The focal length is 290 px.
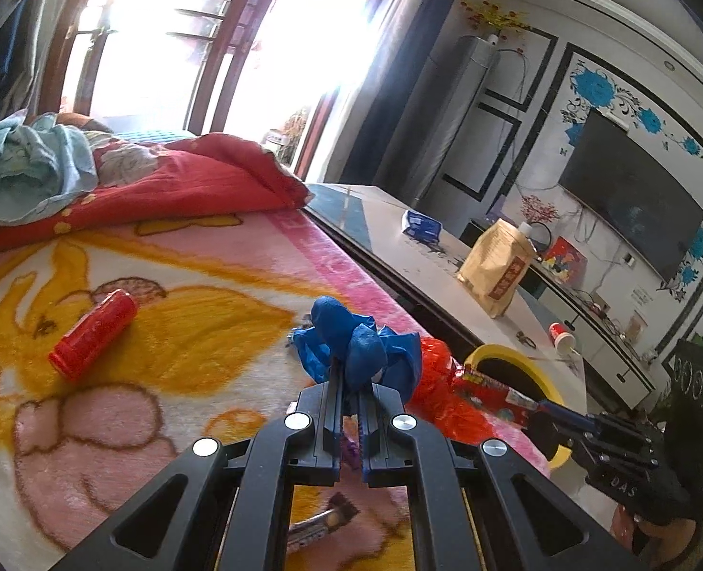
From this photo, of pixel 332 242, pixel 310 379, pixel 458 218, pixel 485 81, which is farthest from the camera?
pixel 458 218

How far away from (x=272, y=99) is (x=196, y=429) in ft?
8.827

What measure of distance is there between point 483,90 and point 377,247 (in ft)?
6.629

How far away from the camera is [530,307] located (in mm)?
1029

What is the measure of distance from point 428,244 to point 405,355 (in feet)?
3.381

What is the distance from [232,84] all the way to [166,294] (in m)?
1.521

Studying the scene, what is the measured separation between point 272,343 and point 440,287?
2.162ft

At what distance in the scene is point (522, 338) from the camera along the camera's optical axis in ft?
2.578

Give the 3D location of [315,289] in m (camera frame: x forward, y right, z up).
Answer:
(0.353, -0.043, -0.005)

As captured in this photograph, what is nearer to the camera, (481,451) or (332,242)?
(481,451)

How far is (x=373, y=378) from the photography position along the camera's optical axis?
0.366 ft

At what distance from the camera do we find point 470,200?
7.470 feet

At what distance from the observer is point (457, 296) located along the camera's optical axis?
82.9cm

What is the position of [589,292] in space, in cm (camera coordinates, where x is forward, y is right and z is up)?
(175.4, 187.1, -4.4)

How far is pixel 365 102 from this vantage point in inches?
61.95

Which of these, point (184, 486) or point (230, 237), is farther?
point (230, 237)

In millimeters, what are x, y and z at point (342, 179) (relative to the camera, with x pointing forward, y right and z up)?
(1928, -62, 728)

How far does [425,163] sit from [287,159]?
4.514ft

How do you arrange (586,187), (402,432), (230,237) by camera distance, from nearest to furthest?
(402,432), (230,237), (586,187)

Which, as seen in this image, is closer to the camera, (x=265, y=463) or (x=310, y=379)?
(x=265, y=463)

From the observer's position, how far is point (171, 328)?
224 millimetres

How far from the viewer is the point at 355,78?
149.4 cm

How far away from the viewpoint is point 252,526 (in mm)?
40
